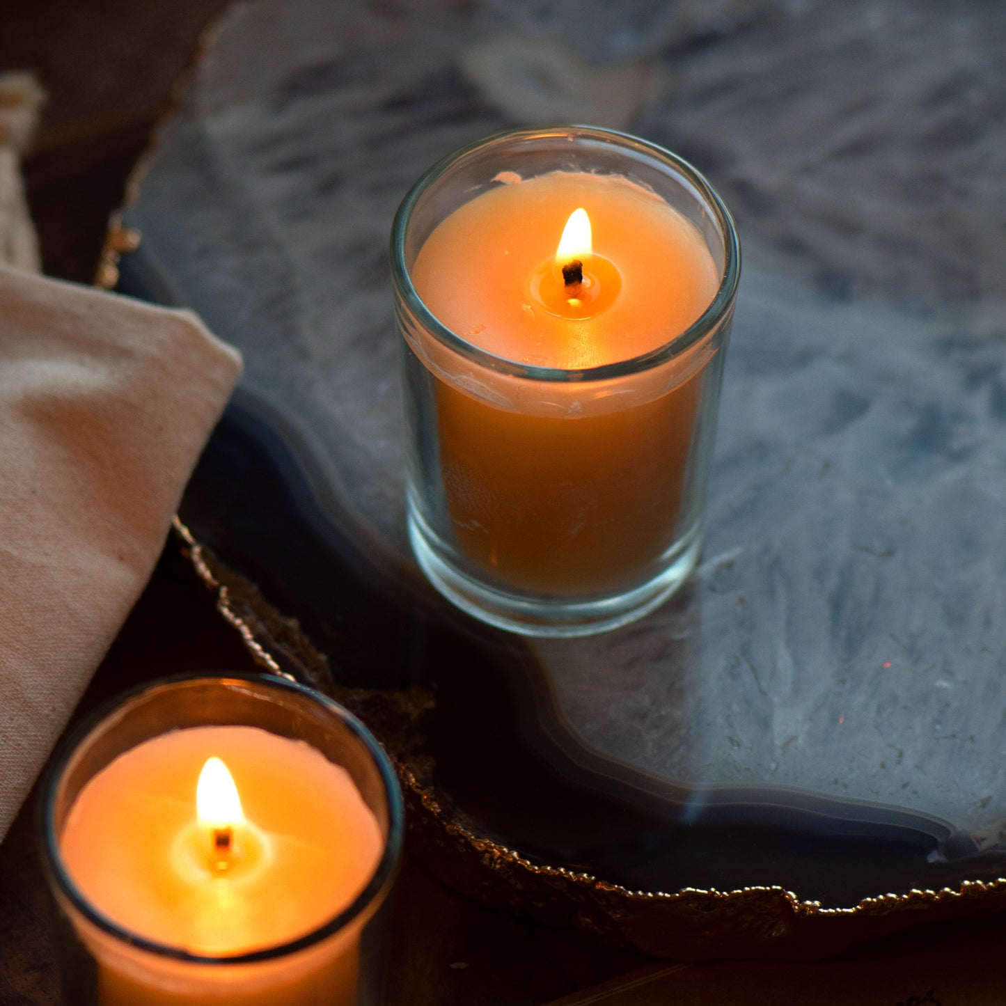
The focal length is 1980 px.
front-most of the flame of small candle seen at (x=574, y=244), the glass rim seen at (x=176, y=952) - The glass rim
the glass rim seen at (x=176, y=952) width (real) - 0.048 metres
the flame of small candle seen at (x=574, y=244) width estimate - 0.005 metres
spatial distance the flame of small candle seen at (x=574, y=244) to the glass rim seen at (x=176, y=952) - 0.126 metres
